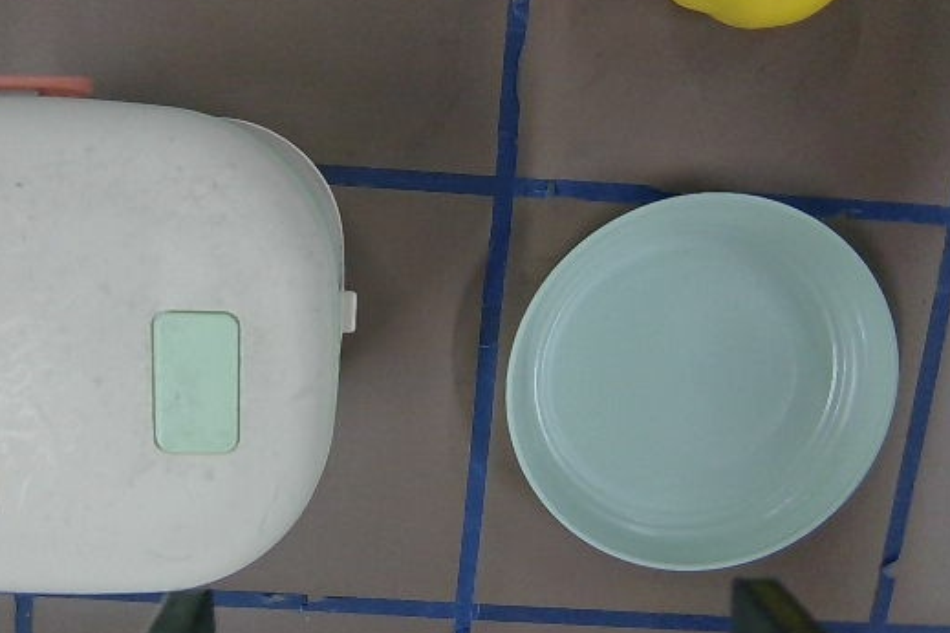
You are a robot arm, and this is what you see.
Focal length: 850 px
Any idea how wide the button at (194, 344) is? In inches, please. Format: JSON
=> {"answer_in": 1.0}
What's the span of the button at (194, 344) along its longest direction? In inches, please. Format: JSON
=> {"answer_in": 1.7}
Quick one: depth of the button at (194, 344)? In inches, please. Format: JSON
=> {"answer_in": 10.1}
